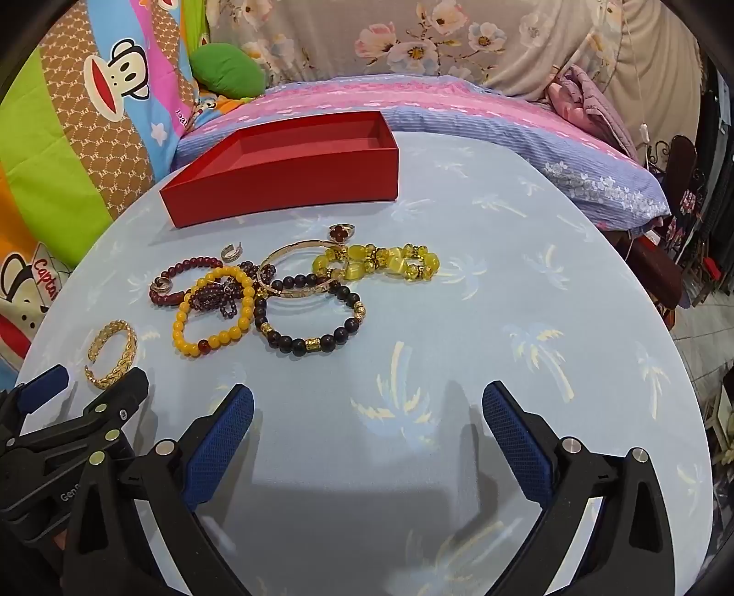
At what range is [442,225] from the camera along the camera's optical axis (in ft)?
0.732

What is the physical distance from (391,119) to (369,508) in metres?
0.563

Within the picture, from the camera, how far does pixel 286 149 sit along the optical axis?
390 millimetres

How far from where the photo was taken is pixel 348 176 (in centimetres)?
23.1

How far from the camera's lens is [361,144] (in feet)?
1.244

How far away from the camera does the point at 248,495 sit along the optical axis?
0.326 ft

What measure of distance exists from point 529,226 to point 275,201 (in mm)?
238

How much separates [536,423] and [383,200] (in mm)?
228

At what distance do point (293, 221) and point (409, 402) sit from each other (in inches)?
7.21

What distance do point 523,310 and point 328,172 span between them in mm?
191

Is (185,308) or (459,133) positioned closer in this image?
(185,308)

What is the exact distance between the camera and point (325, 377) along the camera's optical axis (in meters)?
0.140

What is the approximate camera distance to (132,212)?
1.027 feet

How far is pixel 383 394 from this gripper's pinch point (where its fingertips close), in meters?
0.008

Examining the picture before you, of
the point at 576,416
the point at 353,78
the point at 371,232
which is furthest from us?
the point at 353,78

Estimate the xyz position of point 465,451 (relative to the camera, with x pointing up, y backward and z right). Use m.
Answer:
(-0.064, -0.110, 0.043)

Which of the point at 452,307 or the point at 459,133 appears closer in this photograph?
the point at 452,307

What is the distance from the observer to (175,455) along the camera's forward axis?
2.38 inches

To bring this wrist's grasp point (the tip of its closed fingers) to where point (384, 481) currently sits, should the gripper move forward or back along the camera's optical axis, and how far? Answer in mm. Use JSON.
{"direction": "back", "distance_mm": 24}

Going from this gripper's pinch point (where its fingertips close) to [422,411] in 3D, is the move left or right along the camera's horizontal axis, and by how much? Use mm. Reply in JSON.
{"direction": "right", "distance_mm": 24}

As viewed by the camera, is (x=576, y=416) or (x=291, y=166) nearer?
(x=576, y=416)

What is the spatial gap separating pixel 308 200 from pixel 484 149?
309mm

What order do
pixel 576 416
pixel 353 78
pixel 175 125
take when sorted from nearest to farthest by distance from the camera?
pixel 576 416, pixel 175 125, pixel 353 78

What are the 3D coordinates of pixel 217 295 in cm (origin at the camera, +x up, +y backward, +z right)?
(0.8, -17.0, -10.1)

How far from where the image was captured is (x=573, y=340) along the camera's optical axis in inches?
5.65

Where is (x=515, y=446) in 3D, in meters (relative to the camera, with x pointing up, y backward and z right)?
(-0.047, -0.079, 0.050)

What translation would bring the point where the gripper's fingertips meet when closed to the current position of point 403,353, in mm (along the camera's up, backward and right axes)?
(13, -18, 17)
